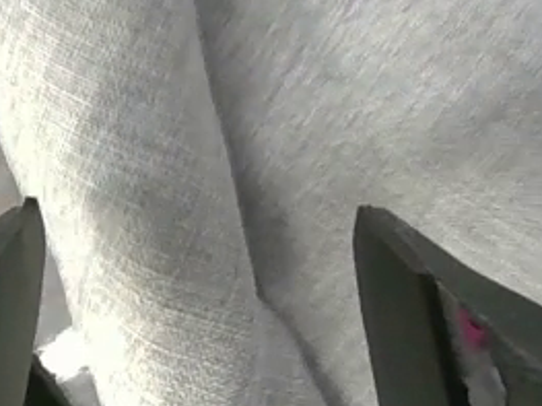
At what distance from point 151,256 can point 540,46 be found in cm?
8.9

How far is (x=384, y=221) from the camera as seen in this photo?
0.137 meters

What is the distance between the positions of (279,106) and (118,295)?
0.180 feet

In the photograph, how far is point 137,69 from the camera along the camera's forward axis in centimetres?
16.1

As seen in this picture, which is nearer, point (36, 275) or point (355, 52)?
point (36, 275)

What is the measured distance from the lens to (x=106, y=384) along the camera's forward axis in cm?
18.5

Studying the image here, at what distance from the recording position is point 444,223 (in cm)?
18.0

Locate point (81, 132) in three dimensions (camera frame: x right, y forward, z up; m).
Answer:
(-0.039, 0.163, 0.014)

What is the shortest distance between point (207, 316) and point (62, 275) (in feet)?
0.111

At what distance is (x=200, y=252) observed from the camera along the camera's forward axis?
17.4 centimetres

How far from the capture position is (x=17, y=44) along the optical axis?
0.532 feet

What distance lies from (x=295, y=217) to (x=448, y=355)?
0.315ft

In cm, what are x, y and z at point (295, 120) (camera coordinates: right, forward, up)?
(0.5, 18.3, 1.9)

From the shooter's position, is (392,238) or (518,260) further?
(518,260)

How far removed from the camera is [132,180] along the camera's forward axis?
0.166 m

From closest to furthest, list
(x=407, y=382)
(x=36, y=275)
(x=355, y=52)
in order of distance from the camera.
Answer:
(x=407, y=382)
(x=36, y=275)
(x=355, y=52)

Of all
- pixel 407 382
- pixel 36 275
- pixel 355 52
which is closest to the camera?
pixel 407 382

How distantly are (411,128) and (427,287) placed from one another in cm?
7.2

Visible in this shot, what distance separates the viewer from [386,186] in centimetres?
18.1

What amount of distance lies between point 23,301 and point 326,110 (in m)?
0.079

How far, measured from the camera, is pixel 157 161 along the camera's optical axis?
0.166 metres

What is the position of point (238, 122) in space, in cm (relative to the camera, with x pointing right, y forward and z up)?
(-0.8, 18.9, 1.9)
